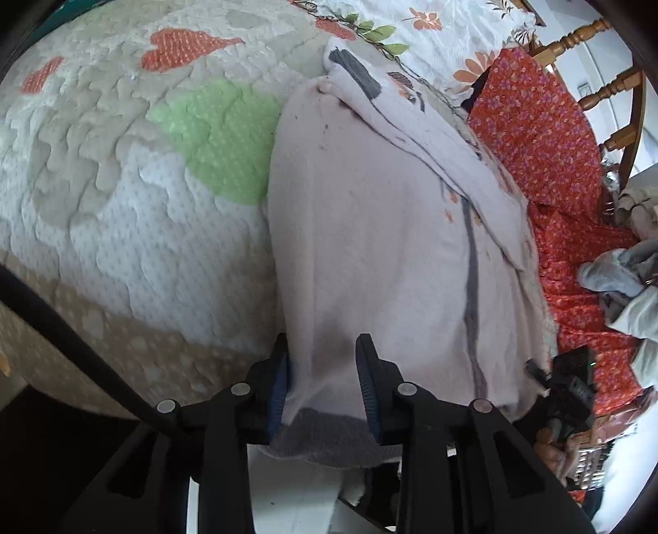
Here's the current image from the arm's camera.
Which one is deeper in the image, the point at column 208, row 413 or the point at column 237, row 268? the point at column 237, row 268
Give me the range from the camera to the pale pink garment located at column 382, row 229. 0.161 meters
Let me know whether the point at column 513, row 168 is farther from the camera than 0.4 meters. (Y/N) Y
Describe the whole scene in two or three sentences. A pale pink piece of clothing with dark grey trim lies on a quilted cover decorated with hearts and other shapes. Black gripper jaws reach in from the bottom of the view, near the garment's lower edge. On the right are red floral fabric, turned wooden spindles, some crumpled light-coloured cloth and part of a second black device near a person's hand.
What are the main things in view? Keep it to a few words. Patterned quilt, pale pink garment, red floral fabric, wooden chair, black gripper, crumpled clothes
What is the depth value of the heart-patterned quilt located at column 136, row 173? 0.086 meters
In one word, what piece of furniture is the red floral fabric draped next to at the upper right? Chair
